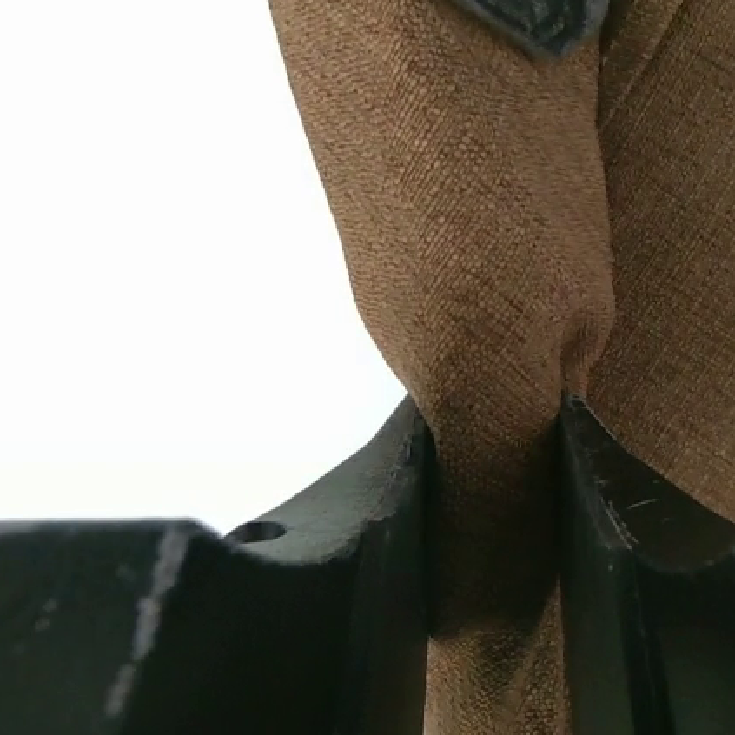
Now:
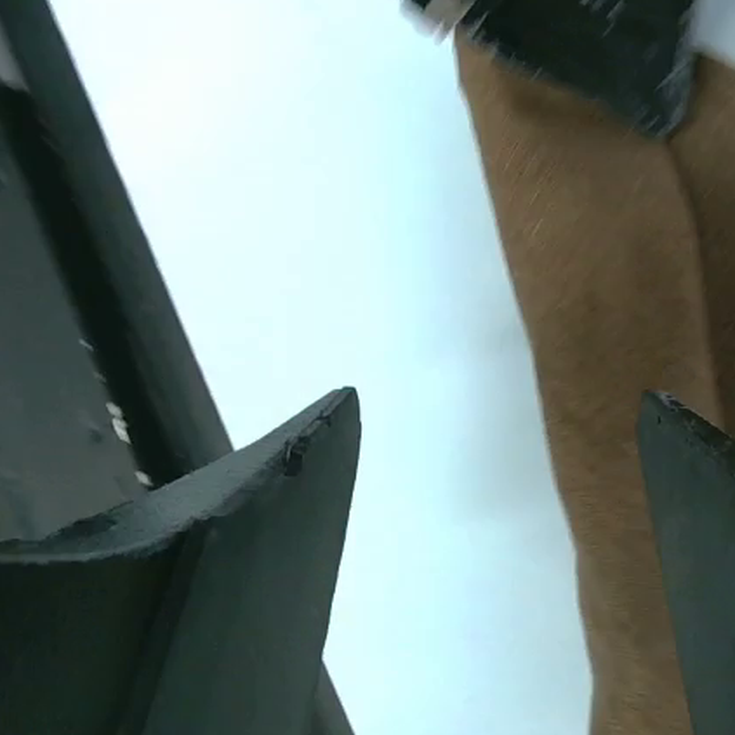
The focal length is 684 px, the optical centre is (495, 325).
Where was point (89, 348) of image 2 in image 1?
out of view
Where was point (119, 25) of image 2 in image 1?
out of view
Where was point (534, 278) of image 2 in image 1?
moved
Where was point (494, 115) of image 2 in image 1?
moved
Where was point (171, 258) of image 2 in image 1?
out of view
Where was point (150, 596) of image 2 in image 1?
on the gripper
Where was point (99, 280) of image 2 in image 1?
out of view
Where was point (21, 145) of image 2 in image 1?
out of view
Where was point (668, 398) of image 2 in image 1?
on the gripper
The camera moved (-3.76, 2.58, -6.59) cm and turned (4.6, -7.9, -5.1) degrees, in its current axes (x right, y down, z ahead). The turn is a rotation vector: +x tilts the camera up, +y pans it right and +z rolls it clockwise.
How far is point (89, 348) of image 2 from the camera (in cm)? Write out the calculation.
Same point in image 1: out of view, so can't triangulate
Depth ≈ 27.6 cm
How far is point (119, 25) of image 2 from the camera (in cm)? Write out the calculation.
Same point in image 1: out of view, so can't triangulate
Depth ≈ 26.8 cm
